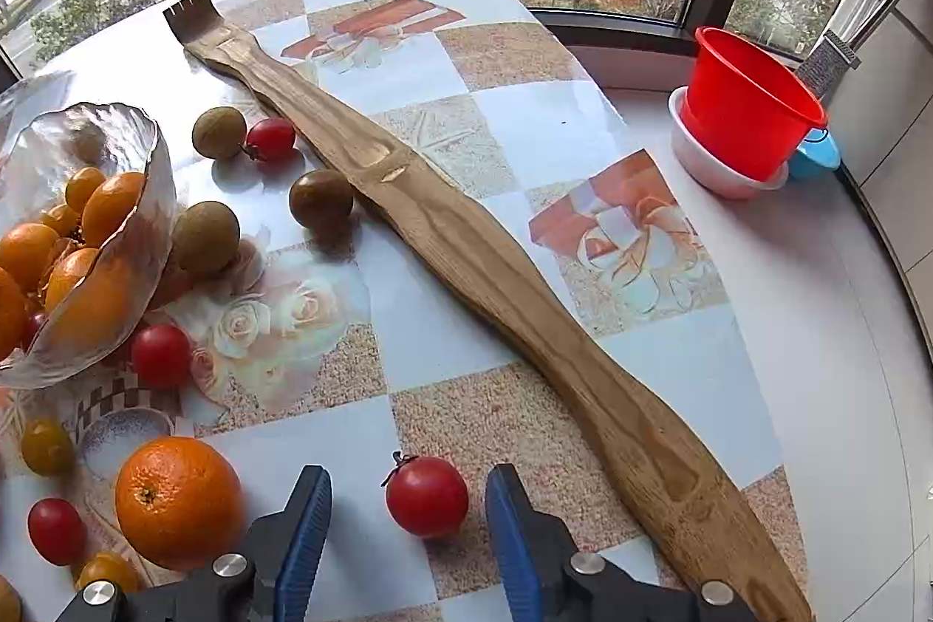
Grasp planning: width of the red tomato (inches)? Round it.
~1 in
